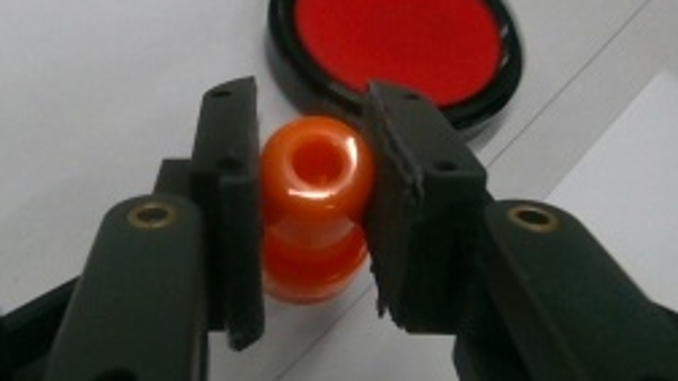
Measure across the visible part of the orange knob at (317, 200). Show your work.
True span: about 3.3 cm
Edges: (317, 117), (317, 301)
Apparent span = 301 - 117 = 184 px
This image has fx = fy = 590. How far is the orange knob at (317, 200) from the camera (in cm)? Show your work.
Distance = focal length * true span / apparent span = 590 * 3.3 / 184 = 10.6 cm
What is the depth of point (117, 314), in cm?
5.8
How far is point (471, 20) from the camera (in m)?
0.158
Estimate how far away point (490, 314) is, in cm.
7.6
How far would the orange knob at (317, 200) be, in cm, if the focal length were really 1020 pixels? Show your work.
Distance = focal length * true span / apparent span = 1020 * 3.3 / 184 = 18.3 cm
